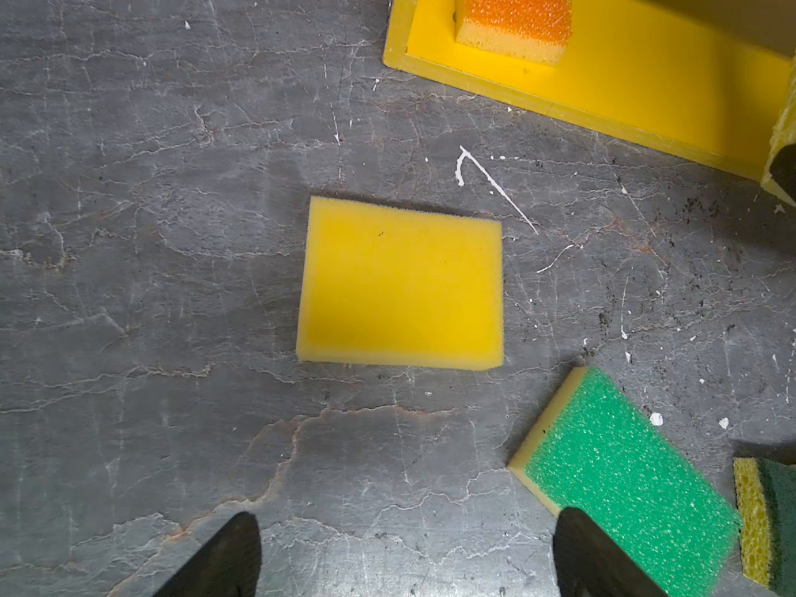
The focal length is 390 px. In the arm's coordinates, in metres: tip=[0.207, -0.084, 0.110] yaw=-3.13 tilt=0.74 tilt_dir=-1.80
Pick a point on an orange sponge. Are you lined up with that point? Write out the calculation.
Orange sponge: at (508, 21)
Spot straight below the gripper: (360, 482)
Offset right in the image ≈ 0.077 m
Offset up in the image ≈ 0.243 m
Image right, in the arm's axes = (cos(yaw), sin(yaw)) = (cos(-3.13), sin(-3.13)) = (-1.000, -0.012)
Image up, in the arm's axes = (-sin(yaw), cos(yaw)) = (0.012, -1.000)
Move = offset right × image right + offset up × image up = 0.077 × (-1.000, -0.012) + 0.243 × (0.012, -1.000) = (-0.074, -0.244) m
Target = tip + move = (0.207, -0.084) + (-0.074, -0.244) = (0.133, -0.328) m
Distance to move = √((-0.074)² + (-0.244)²) = 0.255 m
Lined up (within 0.02 m)? 0.255 ≥ 0.02, so no
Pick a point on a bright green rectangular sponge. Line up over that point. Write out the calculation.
Bright green rectangular sponge: at (592, 460)
Spot straight below the gripper: (360, 482)
Offset right in the image ≈ 0.117 m
Offset up in the image ≈ 0.009 m
Image right, in the arm's axes = (cos(yaw), sin(yaw)) = (cos(-3.13), sin(-3.13)) = (-1.000, -0.012)
Image up, in the arm's axes = (-sin(yaw), cos(yaw)) = (0.012, -1.000)
Move = offset right × image right + offset up × image up = 0.117 × (-1.000, -0.012) + 0.009 × (0.012, -1.000) = (-0.117, -0.010) m
Target = tip + move = (0.207, -0.084) + (-0.117, -0.010) = (0.090, -0.094) m
Distance to move = √((-0.117)² + (-0.010)²) = 0.117 m
Lined up before moving (within 0.02 m)? 0.117 ≥ 0.02, so no
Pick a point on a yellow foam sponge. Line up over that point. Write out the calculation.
Yellow foam sponge: at (404, 271)
Spot straight below the gripper: (360, 482)
Offset right in the image ≈ 0.014 m
Offset up in the image ≈ 0.093 m
Image right, in the arm's axes = (cos(yaw), sin(yaw)) = (cos(-3.13), sin(-3.13)) = (-1.000, -0.012)
Image up, in the arm's axes = (-sin(yaw), cos(yaw)) = (0.012, -1.000)
Move = offset right × image right + offset up × image up = 0.014 × (-1.000, -0.012) + 0.093 × (0.012, -1.000) = (-0.013, -0.093) m
Target = tip + move = (0.207, -0.084) + (-0.013, -0.093) = (0.194, -0.177) m
Distance to move = √((-0.013)² + (-0.093)²) = 0.094 m
Lined up before moving (within 0.02 m)? 0.094 ≥ 0.02, so no
